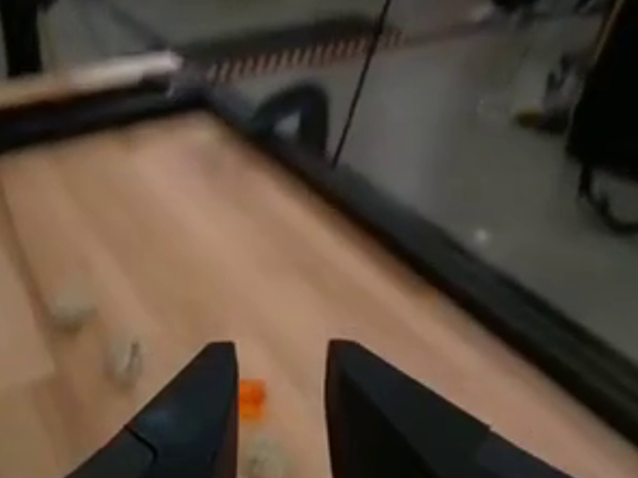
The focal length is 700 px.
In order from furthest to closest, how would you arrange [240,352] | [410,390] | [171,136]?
[171,136] > [240,352] > [410,390]

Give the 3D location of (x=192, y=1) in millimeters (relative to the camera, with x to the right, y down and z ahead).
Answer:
(-685, -1281, 3737)

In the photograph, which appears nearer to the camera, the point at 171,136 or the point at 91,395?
the point at 91,395

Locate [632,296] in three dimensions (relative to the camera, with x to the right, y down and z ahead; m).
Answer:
(0.785, 0.147, 1.915)

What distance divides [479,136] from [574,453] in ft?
7.806

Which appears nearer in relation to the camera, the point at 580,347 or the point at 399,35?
the point at 580,347

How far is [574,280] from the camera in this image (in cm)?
195.1

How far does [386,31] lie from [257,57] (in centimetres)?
80.6

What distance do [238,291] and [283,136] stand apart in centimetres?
22.5

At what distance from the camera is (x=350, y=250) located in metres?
0.531

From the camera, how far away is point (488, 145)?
2607mm

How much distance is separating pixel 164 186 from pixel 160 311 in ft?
0.565

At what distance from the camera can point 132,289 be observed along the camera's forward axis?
47.1 centimetres

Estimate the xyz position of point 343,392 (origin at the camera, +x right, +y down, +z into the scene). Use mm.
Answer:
(3, 21, 97)

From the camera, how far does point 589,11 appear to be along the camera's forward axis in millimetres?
3859

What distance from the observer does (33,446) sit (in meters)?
0.351

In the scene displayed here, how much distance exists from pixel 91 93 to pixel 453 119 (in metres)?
2.228

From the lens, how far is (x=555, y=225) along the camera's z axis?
85.66 inches

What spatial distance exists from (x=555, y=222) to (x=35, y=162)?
72.07 inches

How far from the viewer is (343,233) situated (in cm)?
55.1

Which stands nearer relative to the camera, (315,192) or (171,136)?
(315,192)

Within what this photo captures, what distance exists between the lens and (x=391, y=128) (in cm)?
270.5

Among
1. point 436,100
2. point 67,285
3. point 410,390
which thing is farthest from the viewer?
point 436,100
